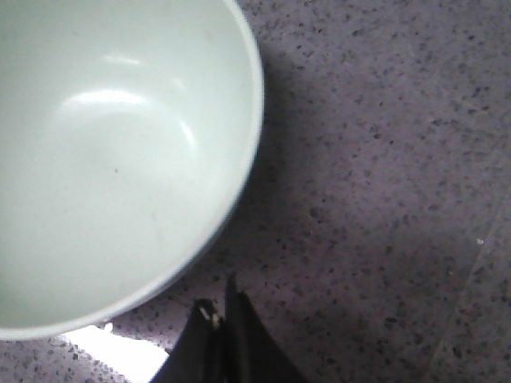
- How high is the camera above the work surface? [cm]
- 17.0 cm
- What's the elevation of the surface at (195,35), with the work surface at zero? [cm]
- 3.9 cm
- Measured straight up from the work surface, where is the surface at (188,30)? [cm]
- 3.8 cm
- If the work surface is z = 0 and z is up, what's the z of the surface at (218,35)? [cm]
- 4.7 cm
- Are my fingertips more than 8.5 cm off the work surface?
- no
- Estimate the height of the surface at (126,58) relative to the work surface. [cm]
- 1.9 cm
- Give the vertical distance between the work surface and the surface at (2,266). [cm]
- 2.2 cm
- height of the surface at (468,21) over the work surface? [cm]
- 0.0 cm
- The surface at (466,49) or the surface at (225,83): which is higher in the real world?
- the surface at (225,83)
